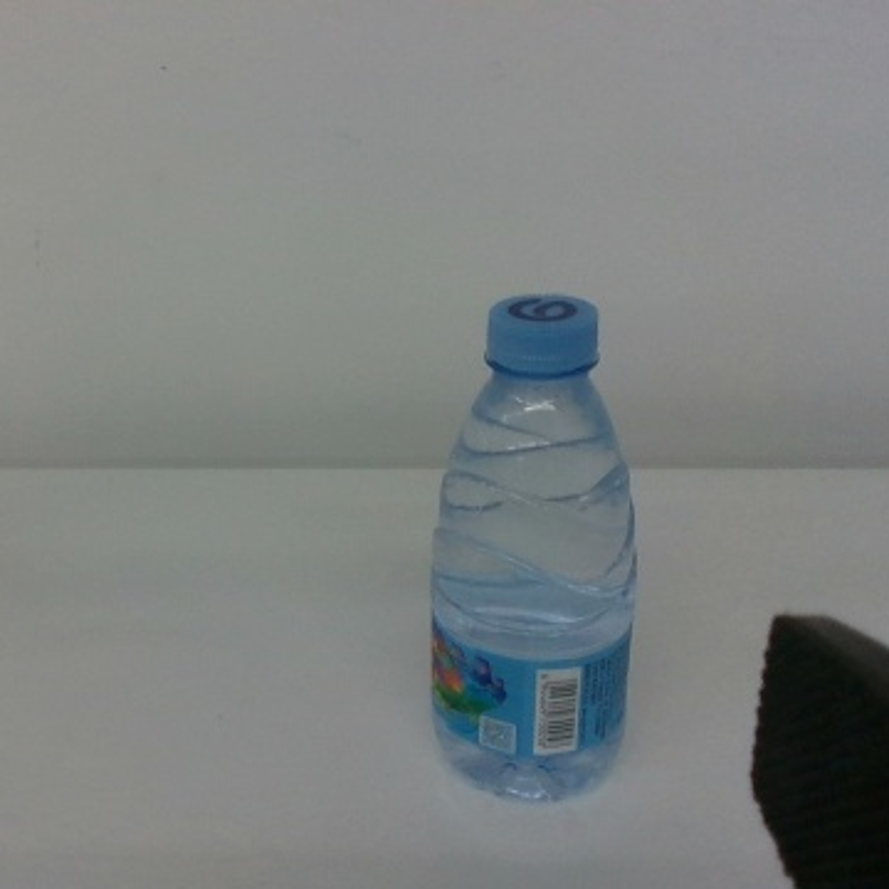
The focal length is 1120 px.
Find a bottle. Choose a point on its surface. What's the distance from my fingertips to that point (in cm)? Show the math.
Where the fingertips would meet: pixel (370, 740), depth ≈ 11.9 cm
Bottle: pixel (534, 542), depth ≈ 33.4 cm
Forward = object depth - fingertip depth = 33.4 - 11.9 = 21.5 cm
Right of the fingertips ≈ 6.1 cm
Down from the fingertips ≈ -0.2 cm
Total distance = sqrt(forward^2 + right^2 + down^2) = sqrt(21.5^2 + 6.1^2 + (-0.2)^2) = 22.3 cm
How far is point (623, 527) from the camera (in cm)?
34.2
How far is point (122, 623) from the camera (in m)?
0.480
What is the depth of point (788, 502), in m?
0.557
